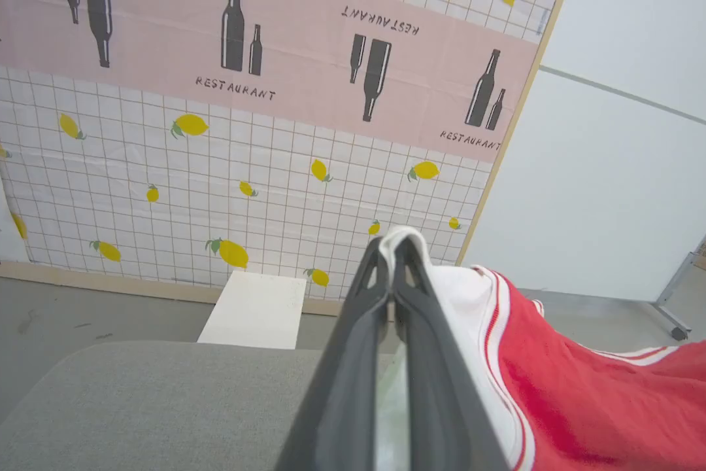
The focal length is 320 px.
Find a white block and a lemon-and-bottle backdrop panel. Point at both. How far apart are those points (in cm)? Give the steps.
White block: at (255, 311), depth ≈ 84.0 cm
Lemon-and-bottle backdrop panel: at (222, 163), depth ≈ 80.2 cm
Gap in the image plane ≈ 39.2 cm
Depth gap = 84.0 - 80.2 = 3.8 cm
Distance = √(gap in the image plane² + depth gap²) = √(39.2² + 3.8²) = 39.4 cm
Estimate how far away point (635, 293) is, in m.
1.482
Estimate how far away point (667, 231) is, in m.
1.324
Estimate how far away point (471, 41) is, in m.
0.740
